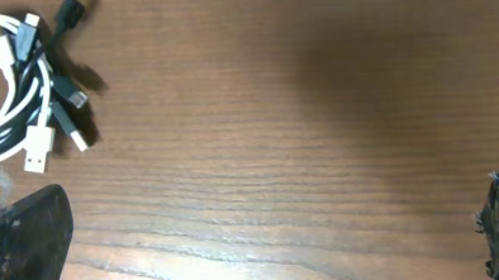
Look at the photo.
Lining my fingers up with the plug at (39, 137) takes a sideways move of 5 inches left.
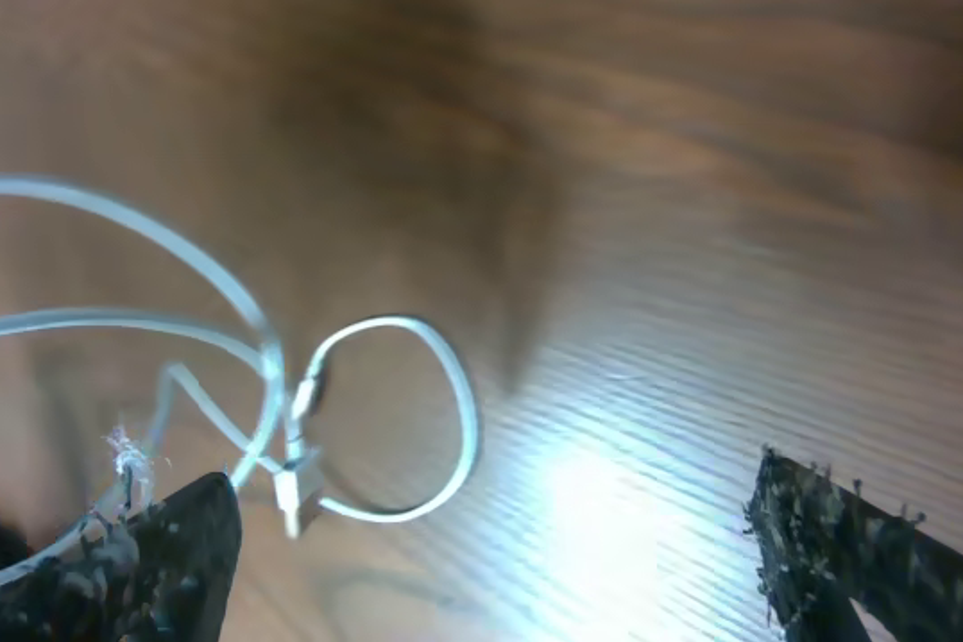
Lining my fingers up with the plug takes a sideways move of 4 inches left.
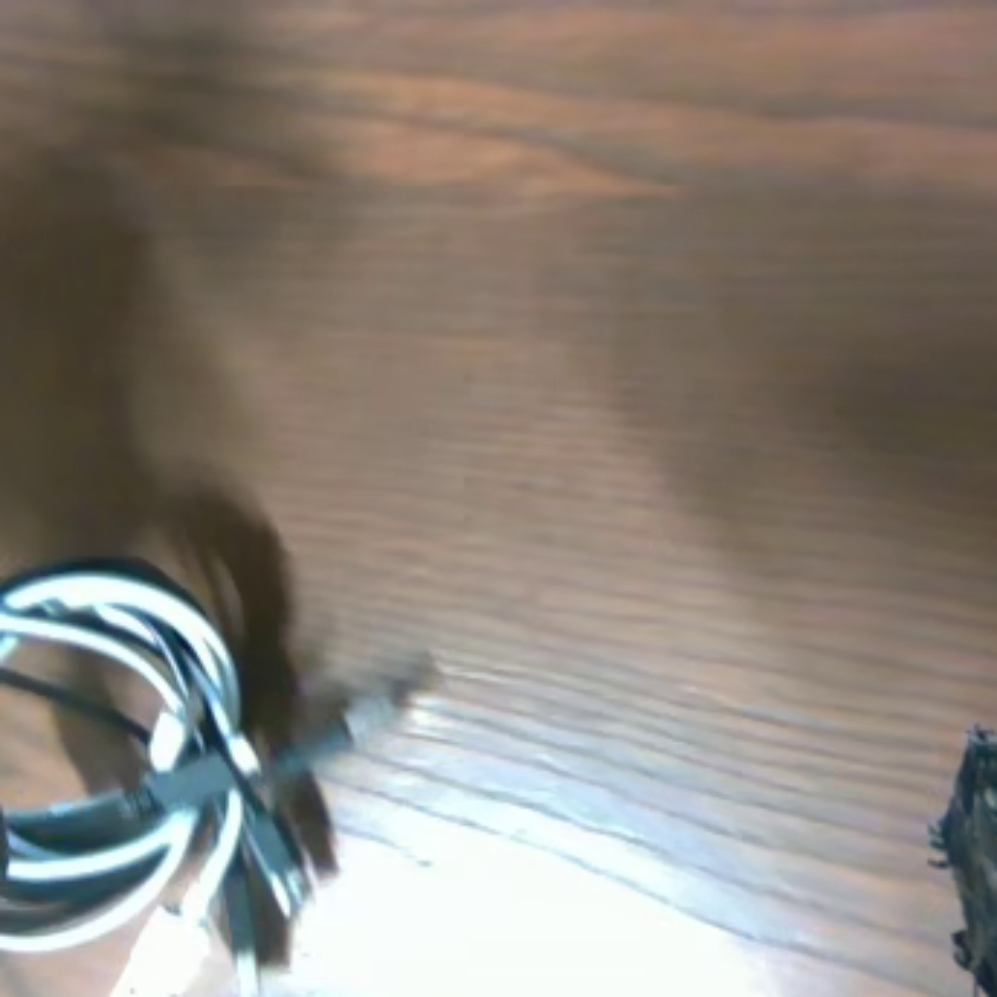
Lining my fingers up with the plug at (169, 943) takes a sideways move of 3 inches left.
